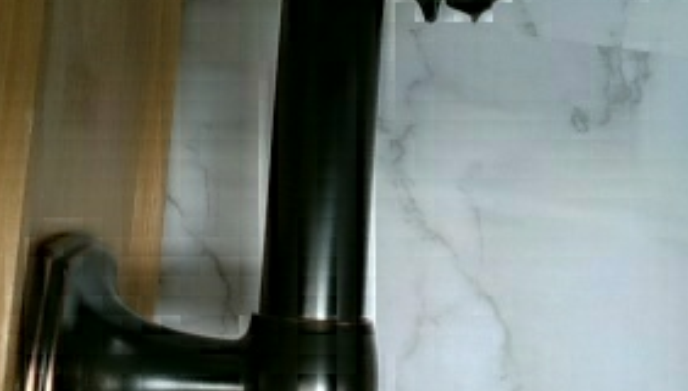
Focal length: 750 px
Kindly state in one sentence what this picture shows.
The picture shows a close view of a glossy, dark bar with a curved side arm in front of a wood-like area and a pale, veined surface.
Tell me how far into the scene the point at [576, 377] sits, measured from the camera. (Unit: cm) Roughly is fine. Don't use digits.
Twenty-three centimetres
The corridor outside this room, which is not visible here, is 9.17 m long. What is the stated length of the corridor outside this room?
The corridor is stated to be 9.17 m long.
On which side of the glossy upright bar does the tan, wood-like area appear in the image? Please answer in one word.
Left
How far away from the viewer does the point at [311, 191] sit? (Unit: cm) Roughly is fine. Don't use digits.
Twelve centimetres
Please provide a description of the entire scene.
A glossy, dark cylindrical bar runs upright through the image and joins a curved side arm with a flared end at the lower left. Behind it are a tan, wood-like area on the left and a pale surface with grey, marble-like veins. Small dark shapes are partly visible at the top edge, to the right of the bar.
